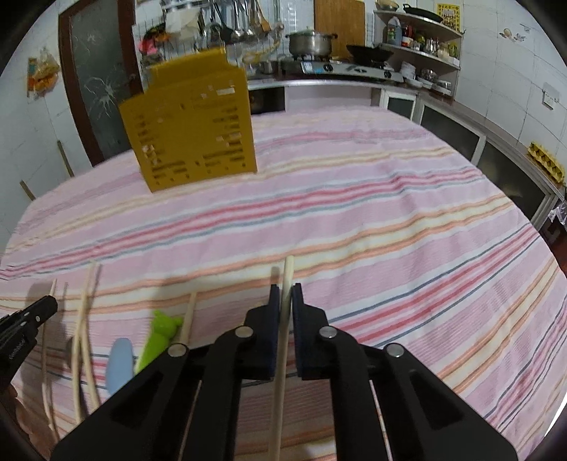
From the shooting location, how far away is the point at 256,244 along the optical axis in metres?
0.19

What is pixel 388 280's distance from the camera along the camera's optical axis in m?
0.15

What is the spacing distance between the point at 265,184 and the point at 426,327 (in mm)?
212

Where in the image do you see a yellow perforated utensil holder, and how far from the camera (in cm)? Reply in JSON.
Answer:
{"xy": [193, 122], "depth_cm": 20.7}

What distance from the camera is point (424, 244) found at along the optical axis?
17.0cm

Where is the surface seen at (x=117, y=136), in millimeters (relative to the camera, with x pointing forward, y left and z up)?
(1160, 1251, 720)

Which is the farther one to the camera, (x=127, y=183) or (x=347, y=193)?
(x=127, y=183)

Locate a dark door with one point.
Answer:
[96,78]

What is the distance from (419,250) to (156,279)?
0.23 m

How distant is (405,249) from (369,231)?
37 mm

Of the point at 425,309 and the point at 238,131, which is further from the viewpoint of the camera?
the point at 238,131

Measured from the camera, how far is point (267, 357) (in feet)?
0.21

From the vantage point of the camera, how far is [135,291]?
0.15m

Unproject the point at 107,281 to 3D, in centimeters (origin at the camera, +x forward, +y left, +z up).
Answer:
(15.9, 17.5, -4.8)

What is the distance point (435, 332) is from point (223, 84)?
0.971 feet

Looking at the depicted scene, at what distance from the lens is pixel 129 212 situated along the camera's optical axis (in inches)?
8.83

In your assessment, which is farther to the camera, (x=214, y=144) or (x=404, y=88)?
(x=404, y=88)

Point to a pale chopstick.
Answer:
(282, 362)

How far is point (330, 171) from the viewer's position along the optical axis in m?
0.26

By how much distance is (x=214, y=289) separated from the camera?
15.8 centimetres
